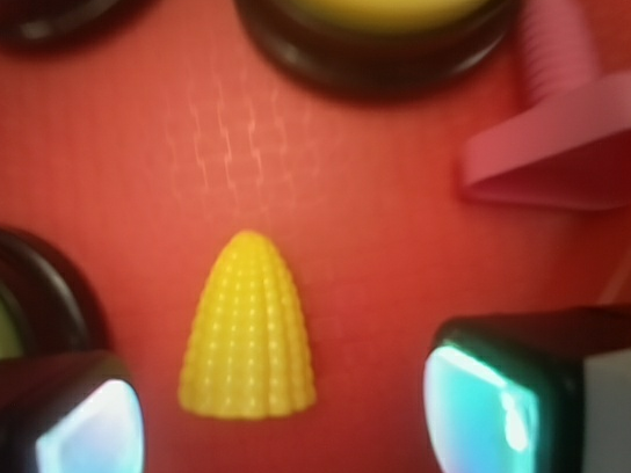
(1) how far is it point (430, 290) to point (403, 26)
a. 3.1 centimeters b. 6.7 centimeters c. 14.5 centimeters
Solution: b
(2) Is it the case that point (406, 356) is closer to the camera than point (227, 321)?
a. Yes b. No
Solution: b
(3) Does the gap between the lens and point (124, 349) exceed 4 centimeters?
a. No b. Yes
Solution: b
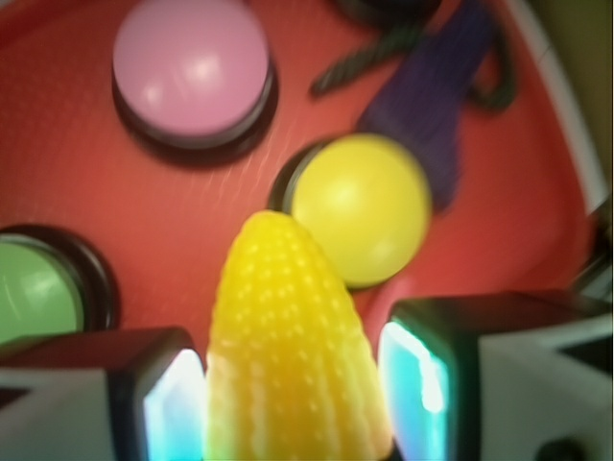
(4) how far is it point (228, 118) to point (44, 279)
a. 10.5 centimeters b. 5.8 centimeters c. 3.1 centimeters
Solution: a
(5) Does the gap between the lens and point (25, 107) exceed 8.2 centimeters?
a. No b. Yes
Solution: b
